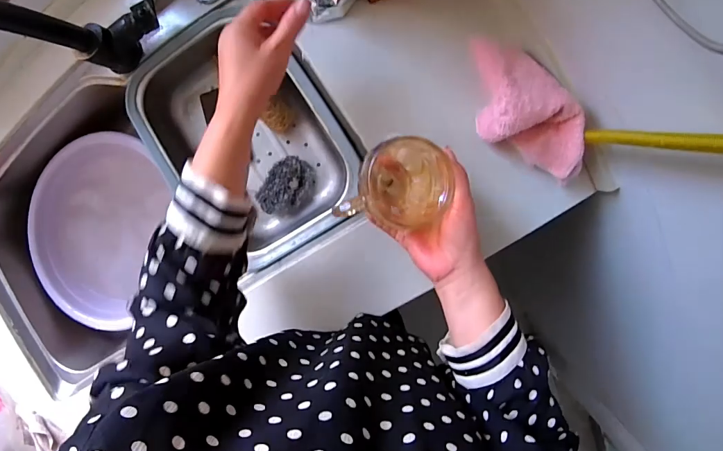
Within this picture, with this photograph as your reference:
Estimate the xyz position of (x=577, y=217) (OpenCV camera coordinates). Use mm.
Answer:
(310, -21, 554)

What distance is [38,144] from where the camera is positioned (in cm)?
55.2

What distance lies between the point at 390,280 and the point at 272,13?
0.318m

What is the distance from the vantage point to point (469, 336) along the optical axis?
14.92 inches

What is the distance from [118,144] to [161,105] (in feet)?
0.597

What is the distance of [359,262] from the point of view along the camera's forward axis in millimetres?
490

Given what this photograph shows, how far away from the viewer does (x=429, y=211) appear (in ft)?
1.309

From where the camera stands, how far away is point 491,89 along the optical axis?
423 mm

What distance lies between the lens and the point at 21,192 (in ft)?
1.883

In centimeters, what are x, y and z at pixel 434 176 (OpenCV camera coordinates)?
(6.9, -4.7, 39.5)

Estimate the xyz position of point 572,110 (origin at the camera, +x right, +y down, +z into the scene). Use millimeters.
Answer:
(225, -128, 402)

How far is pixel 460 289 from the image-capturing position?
378 millimetres

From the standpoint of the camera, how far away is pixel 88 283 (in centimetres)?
64.8

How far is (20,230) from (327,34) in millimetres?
615

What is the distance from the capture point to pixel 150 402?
7.96 inches

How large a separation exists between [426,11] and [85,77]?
469mm
